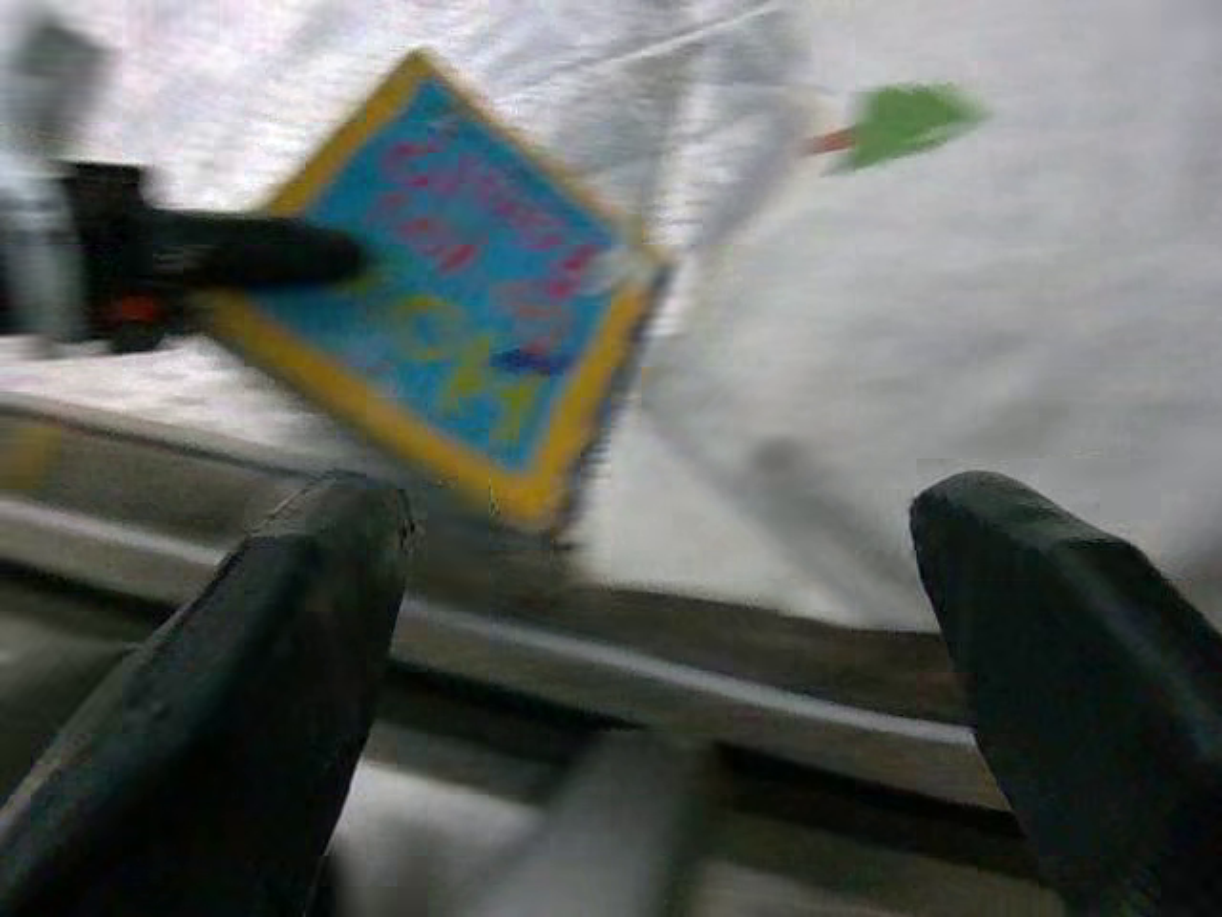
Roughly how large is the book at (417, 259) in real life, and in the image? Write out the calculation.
Actual size ≈ 15.9 cm
Opposite edges: (295, 177), (615, 392)
Size in pixels = √((615 - 295)² + (392 - 177)²) = 386 px
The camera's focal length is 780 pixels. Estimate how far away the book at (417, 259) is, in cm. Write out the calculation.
Distance = focal length · actual size / size in pixels = 780 · 15.9 / 386 = 32.1 cm
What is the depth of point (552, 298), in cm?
35.8
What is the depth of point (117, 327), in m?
0.241
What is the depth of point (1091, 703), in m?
0.067
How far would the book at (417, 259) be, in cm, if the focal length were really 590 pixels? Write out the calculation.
Distance = focal length · actual size / size in pixels = 590 · 15.9 / 386 = 24.3 cm
